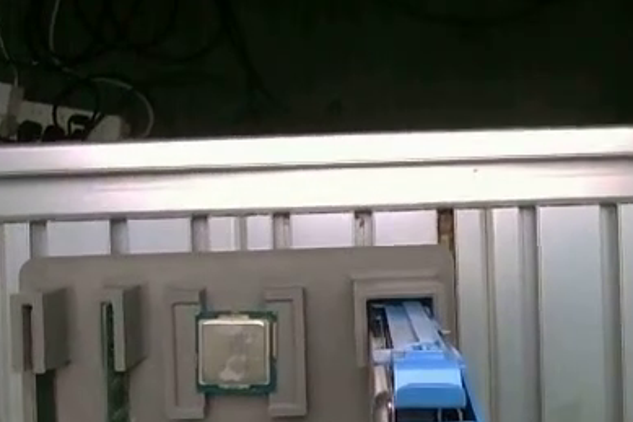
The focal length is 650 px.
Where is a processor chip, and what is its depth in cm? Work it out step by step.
Pixel: (235, 341)
Edge pixels: (235, 313), (235, 393)
Size in the image = 393 - 313 = 80 px
Physical size ≈ 3.6 cm
Depth = focal length * physical size / size in the image = 650 * 3.6 / 80 = 29.2 cm
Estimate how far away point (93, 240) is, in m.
0.308
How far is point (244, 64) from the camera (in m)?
1.118
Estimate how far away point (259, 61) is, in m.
1.118
